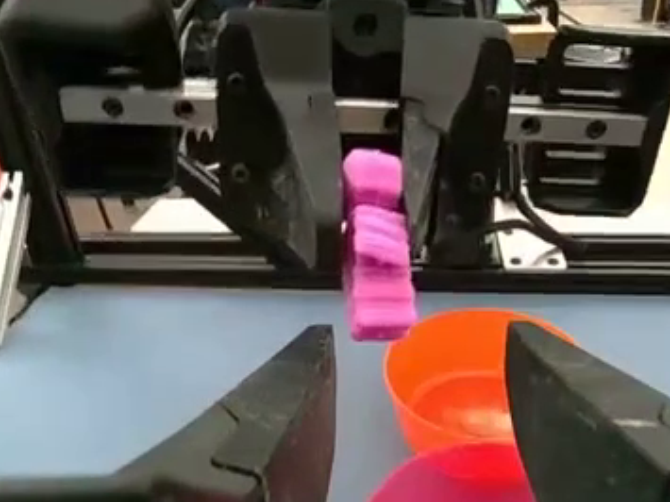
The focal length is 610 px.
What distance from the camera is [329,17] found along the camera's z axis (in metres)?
0.158

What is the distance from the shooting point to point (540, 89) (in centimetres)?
18.9

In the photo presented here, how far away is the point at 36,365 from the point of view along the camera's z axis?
1.552 feet

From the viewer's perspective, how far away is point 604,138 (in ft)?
0.604

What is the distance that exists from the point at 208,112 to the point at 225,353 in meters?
0.313

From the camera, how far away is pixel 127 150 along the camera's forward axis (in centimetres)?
19.4

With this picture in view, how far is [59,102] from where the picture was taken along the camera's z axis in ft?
0.583

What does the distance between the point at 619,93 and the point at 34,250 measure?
515 millimetres

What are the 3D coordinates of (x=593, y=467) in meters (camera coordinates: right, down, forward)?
(0.031, 0.026, 0.072)

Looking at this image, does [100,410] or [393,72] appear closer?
[393,72]

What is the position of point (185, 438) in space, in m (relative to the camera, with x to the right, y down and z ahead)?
(-0.016, 0.020, 0.066)

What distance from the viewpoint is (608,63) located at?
0.184 m

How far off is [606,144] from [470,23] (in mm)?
60

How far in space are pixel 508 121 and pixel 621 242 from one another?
416mm

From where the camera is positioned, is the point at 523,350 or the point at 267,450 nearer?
the point at 267,450

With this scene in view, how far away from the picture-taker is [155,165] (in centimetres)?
19.7

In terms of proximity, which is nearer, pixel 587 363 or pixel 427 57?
pixel 587 363

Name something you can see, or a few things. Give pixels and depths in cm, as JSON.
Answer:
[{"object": "trinket", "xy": [378, 263], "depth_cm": 10.8}]
